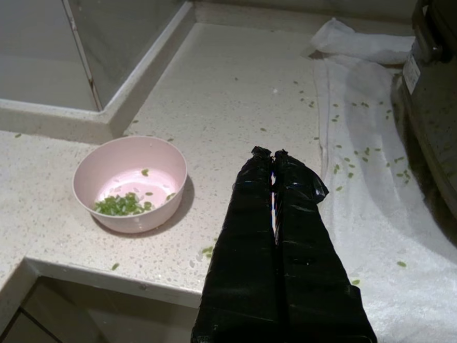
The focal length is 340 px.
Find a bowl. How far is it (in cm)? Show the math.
Location: (135, 165)
Endpoints: (96, 219), (171, 144)
Apparent size = sqrt((171 - 96)^2 + (219 - 144)^2) = 106 px
Actual size: about 11.8 cm
Distance from the camera = focal length * actual size / apparent size = 340 * 11.8 / 106 = 37.8 cm
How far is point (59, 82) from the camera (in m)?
0.404
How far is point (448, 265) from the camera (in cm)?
34.0
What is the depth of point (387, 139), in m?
0.466
